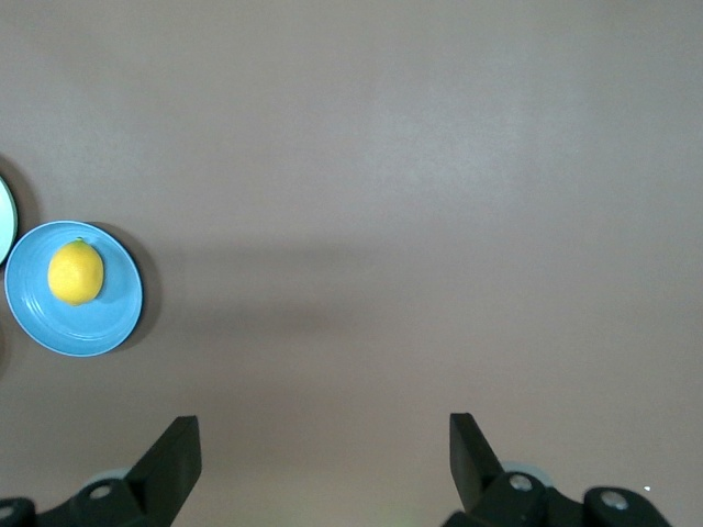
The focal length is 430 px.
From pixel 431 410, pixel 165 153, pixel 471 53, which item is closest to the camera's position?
pixel 471 53

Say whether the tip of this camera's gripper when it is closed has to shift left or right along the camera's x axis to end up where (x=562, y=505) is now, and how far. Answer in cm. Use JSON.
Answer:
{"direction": "right", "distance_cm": 6.2}

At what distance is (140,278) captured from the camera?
0.592 meters

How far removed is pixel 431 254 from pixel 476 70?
0.812ft

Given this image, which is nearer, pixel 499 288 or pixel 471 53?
pixel 471 53

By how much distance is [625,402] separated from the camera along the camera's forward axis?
2.025ft

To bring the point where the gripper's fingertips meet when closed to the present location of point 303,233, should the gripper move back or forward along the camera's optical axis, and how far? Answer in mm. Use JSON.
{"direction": "forward", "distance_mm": 432}

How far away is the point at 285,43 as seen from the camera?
555mm

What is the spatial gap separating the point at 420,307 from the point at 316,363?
173 mm

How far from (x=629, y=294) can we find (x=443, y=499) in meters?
0.412

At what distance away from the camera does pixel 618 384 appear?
0.613 m

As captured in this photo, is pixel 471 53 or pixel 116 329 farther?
pixel 116 329

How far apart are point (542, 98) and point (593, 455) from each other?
1.719 ft

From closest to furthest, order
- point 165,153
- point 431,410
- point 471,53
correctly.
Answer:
1. point 471,53
2. point 165,153
3. point 431,410

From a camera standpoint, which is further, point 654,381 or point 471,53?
point 654,381

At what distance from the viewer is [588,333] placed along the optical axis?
0.602 m

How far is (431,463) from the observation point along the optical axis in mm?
647

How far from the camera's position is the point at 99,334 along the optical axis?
2.034ft

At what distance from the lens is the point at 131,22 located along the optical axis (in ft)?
1.834

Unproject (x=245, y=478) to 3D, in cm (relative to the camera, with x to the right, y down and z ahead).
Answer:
(-17.1, 33.5, 66.5)

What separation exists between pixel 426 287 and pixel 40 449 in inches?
26.06

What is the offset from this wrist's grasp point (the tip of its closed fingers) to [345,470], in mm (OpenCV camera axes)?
(-2, 258, 491)

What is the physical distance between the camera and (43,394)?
65.6cm

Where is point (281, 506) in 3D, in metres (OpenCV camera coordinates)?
(-0.115, 0.384, 0.670)

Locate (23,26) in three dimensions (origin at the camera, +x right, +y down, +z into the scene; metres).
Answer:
(-0.442, -0.319, 0.566)

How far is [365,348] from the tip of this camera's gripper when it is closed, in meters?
0.462

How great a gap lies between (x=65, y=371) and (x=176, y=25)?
0.532m
